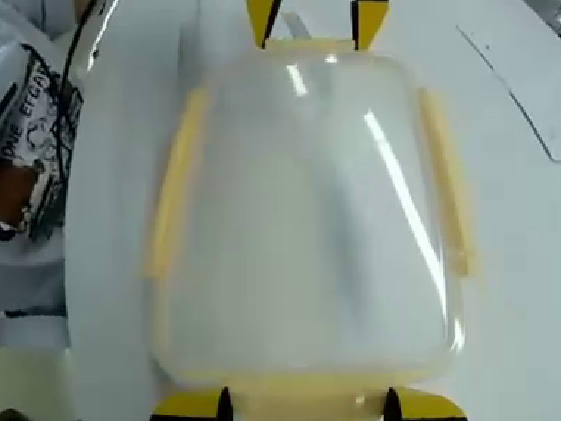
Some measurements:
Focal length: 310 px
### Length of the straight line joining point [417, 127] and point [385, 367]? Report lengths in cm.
Approximately 23 cm.

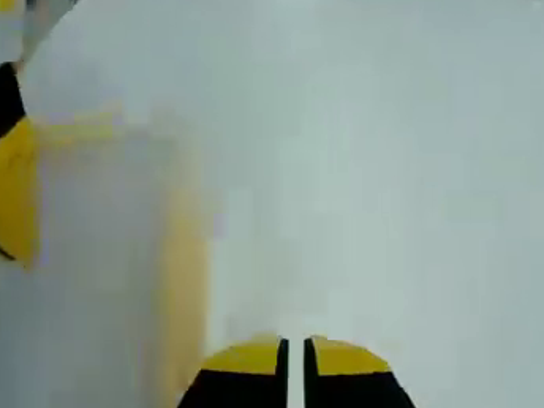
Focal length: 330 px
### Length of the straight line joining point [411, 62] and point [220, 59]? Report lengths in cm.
Approximately 23 cm.

